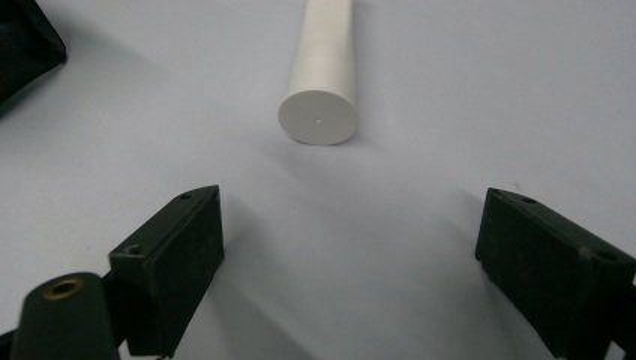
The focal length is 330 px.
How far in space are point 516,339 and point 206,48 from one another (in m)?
0.16

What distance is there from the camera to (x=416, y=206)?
11.0 centimetres

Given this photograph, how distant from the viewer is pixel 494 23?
0.15 meters

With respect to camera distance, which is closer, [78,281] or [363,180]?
[78,281]

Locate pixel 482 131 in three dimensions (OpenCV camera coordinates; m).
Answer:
(0.063, -0.019, 0.124)

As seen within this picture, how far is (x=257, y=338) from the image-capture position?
0.09 m

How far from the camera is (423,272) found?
0.10 m

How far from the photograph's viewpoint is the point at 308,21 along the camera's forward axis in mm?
123

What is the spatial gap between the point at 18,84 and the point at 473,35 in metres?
0.20

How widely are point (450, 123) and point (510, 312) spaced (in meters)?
0.07

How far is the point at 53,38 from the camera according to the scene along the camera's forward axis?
0.14m

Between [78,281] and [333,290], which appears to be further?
[333,290]

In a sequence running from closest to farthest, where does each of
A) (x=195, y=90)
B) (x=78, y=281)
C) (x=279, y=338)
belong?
1. (x=78, y=281)
2. (x=279, y=338)
3. (x=195, y=90)

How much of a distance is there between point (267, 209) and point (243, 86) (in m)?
0.06

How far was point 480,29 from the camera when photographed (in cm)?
15.2

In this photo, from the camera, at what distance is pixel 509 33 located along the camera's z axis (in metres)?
0.15

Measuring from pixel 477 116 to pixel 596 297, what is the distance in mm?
85

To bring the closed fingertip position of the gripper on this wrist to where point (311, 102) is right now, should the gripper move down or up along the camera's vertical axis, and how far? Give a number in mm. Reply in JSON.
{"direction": "up", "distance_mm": 30}

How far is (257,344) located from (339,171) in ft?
0.20

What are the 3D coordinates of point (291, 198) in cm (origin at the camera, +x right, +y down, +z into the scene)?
(-0.9, 0.6, 11.1)

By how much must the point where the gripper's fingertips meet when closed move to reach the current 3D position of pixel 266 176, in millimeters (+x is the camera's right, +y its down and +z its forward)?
(-27, -8, 2)

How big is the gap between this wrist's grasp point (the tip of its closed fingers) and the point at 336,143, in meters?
0.02

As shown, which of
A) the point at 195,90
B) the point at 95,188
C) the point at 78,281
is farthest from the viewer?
the point at 195,90

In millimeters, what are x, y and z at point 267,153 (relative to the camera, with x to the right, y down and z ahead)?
(-18, -9, 119)

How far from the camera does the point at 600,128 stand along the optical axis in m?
0.12

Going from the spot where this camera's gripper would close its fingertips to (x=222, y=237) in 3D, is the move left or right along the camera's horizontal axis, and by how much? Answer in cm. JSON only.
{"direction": "left", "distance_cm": 3.9}

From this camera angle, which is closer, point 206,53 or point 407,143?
point 407,143
